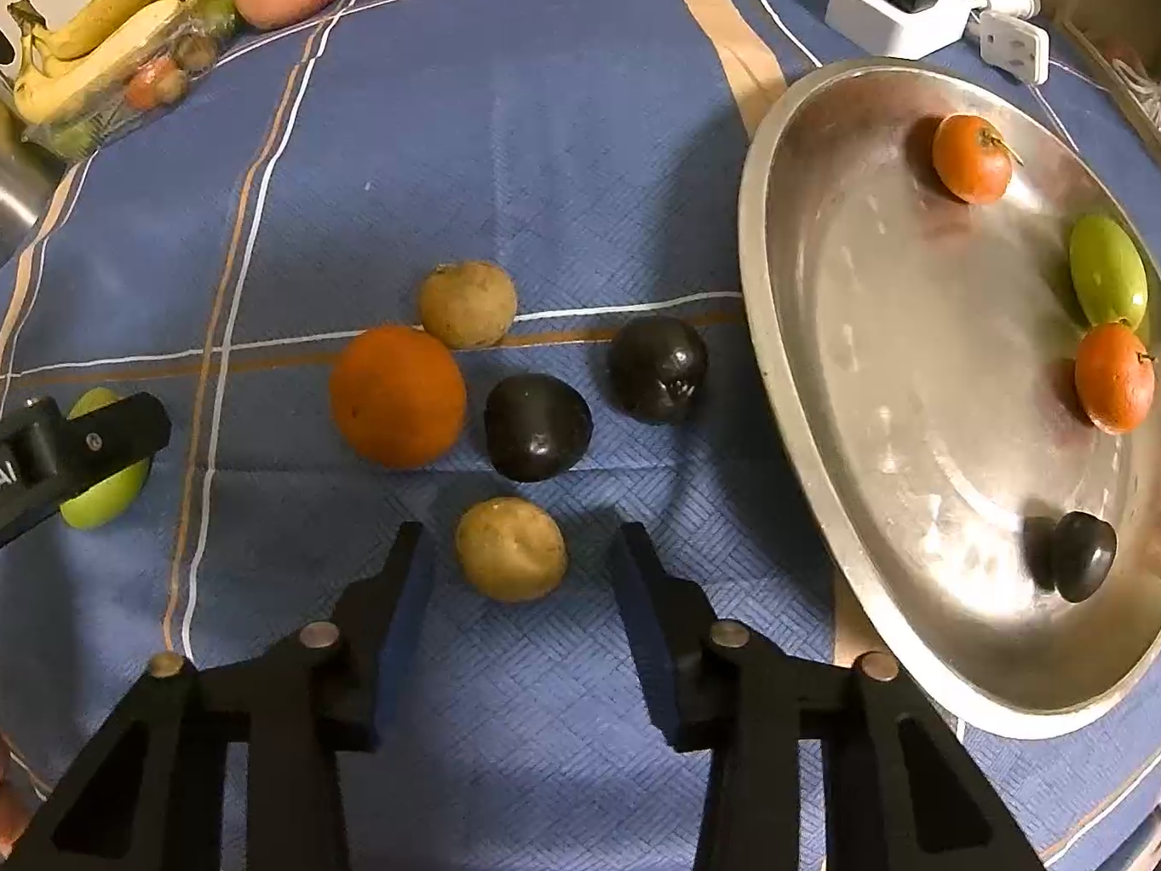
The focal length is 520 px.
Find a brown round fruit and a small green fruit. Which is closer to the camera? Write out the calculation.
Brown round fruit: at (512, 553), depth ≈ 11.3 cm
Small green fruit: at (100, 503), depth ≈ 13.7 cm
Comparison: 11.3 < 13.7
Closer: brown round fruit
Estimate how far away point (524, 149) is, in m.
0.171
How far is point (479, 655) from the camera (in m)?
0.123
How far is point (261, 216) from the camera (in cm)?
18.7
